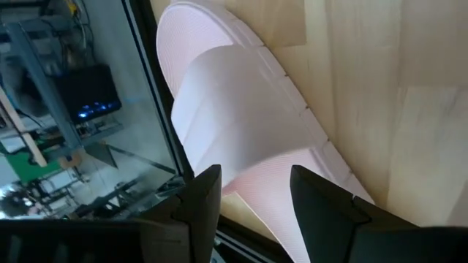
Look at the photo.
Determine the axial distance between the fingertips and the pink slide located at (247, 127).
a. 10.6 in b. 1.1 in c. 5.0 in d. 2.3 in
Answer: b
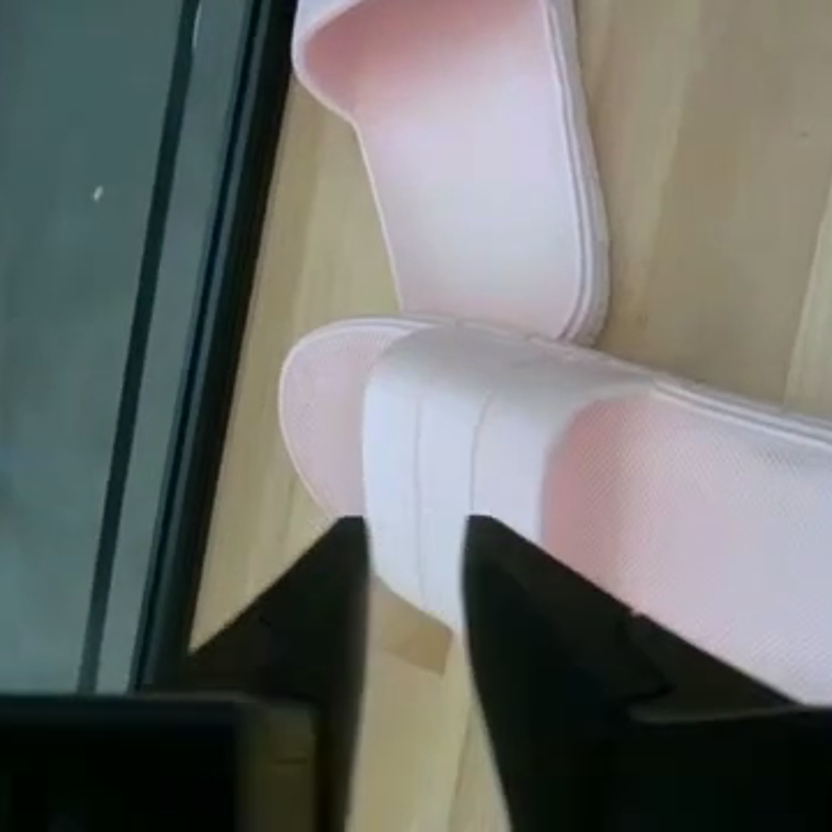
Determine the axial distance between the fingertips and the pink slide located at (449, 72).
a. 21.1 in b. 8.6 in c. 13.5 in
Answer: b
